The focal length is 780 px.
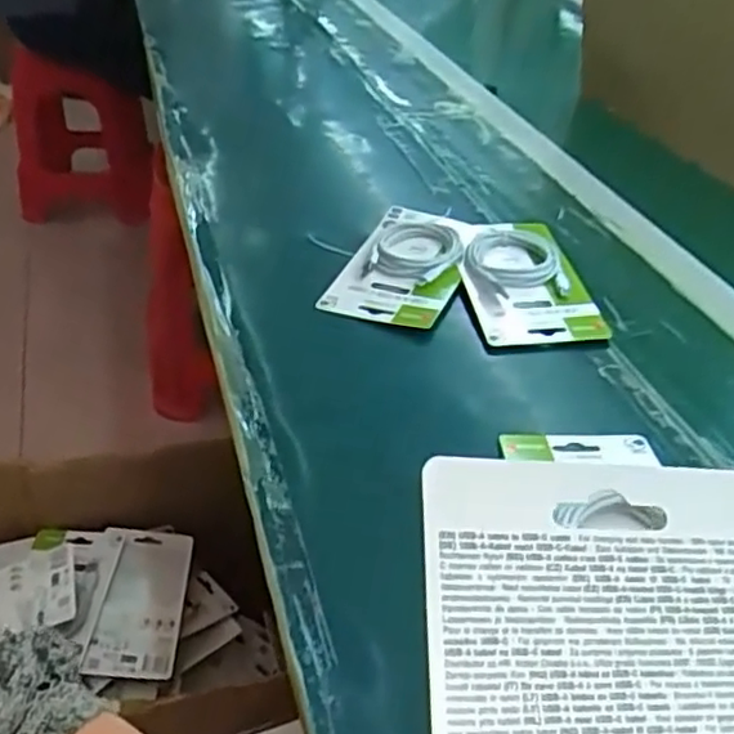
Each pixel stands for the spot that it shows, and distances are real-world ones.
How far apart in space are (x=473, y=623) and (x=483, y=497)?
0.03 meters

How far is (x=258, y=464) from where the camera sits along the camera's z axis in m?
0.50

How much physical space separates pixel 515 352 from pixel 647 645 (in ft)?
1.38

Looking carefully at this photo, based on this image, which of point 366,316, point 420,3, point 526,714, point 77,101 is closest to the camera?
point 526,714

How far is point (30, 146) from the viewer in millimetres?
2479

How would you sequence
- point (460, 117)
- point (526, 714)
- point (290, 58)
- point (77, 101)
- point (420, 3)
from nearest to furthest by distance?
1. point (526, 714)
2. point (460, 117)
3. point (290, 58)
4. point (420, 3)
5. point (77, 101)

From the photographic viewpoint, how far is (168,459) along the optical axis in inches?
34.01

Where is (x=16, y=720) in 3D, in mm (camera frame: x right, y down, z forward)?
(-122, 123, 272)

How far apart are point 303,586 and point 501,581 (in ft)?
0.81

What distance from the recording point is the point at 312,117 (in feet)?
3.59

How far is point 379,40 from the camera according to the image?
4.677 feet

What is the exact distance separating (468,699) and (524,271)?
522 millimetres

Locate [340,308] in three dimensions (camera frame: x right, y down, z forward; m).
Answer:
(-0.022, -0.049, 0.650)

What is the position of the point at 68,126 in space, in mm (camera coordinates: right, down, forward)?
(-906, -729, 2375)

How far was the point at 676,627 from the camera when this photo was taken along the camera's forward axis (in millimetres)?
196

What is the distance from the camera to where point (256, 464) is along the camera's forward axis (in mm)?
497

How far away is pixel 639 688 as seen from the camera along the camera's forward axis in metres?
0.19

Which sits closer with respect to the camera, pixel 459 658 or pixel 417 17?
pixel 459 658

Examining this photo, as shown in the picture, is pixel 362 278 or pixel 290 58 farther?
pixel 290 58

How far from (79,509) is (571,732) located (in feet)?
2.71

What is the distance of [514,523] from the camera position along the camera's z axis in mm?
196

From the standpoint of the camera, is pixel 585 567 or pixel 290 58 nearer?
pixel 585 567

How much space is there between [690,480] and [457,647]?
8.0 cm
